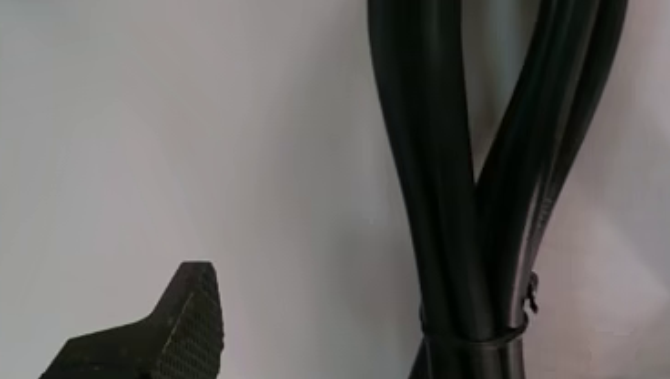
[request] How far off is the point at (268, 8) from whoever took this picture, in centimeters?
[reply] 17.4 centimeters
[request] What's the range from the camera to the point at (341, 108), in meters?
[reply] 0.173 meters
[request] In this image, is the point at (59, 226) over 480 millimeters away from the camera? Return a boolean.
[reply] False
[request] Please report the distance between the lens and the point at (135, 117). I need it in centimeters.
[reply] 19.7 centimeters
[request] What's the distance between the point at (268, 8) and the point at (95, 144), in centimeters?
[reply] 6.1 centimeters
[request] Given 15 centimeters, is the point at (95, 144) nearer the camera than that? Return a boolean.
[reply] False
